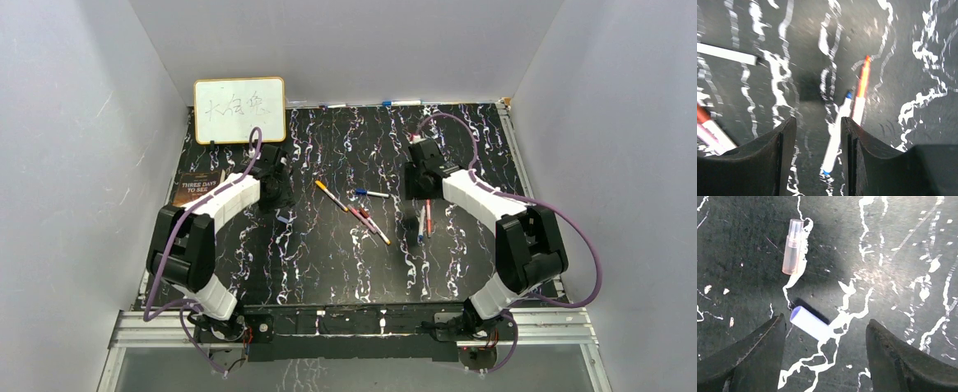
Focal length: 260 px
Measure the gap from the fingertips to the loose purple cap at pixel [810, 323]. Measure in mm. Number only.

32

